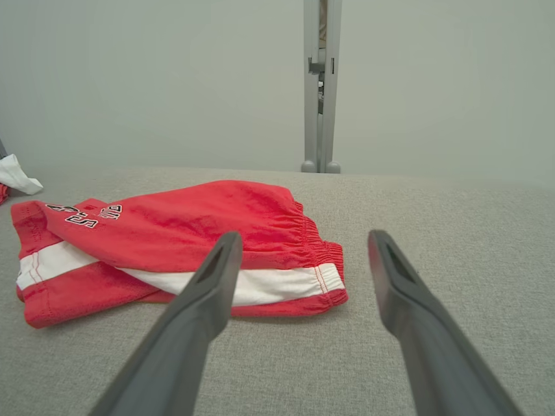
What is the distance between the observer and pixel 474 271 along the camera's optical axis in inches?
12.06

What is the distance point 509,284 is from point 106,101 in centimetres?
100.3

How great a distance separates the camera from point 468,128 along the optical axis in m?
0.778

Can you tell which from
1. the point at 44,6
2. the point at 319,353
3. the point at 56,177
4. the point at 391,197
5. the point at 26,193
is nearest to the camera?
the point at 319,353

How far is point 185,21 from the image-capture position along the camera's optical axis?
2.551 feet

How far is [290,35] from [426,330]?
81.4cm

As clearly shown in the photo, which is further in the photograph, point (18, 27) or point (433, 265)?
point (18, 27)

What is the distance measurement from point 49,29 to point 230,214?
0.884m

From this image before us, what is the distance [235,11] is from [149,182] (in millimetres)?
493

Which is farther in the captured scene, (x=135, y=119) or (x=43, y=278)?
(x=135, y=119)

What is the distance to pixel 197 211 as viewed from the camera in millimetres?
318

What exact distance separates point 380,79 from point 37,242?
0.744 m

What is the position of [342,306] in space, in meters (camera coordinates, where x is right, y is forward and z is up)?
(0.057, 0.275, -0.086)

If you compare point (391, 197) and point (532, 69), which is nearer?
point (391, 197)

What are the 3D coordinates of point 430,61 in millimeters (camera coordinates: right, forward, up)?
(353, 724, 337)

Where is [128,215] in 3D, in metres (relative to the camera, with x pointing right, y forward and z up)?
(-0.152, 0.334, -0.008)

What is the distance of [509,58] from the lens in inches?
26.99

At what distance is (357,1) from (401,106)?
25.6cm

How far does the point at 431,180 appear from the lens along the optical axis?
1.625ft

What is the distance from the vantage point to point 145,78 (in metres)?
0.862

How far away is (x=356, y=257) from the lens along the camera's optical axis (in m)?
0.327

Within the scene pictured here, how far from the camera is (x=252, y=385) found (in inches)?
8.90

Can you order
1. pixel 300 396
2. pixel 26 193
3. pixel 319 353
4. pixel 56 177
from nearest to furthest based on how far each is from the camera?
pixel 300 396, pixel 319 353, pixel 26 193, pixel 56 177
